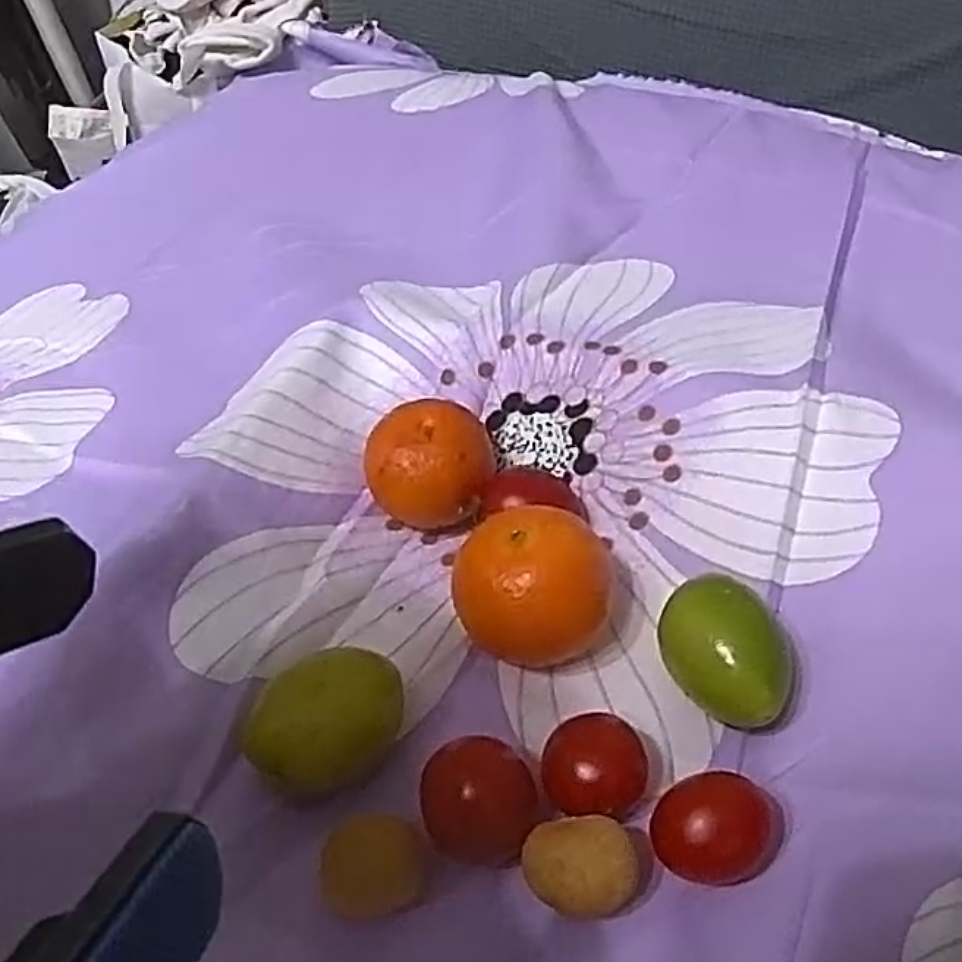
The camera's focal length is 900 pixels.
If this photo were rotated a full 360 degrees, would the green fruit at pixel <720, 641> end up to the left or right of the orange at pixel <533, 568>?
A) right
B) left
A
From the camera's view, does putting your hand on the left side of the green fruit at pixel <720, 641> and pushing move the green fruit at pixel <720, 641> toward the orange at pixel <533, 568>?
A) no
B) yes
A
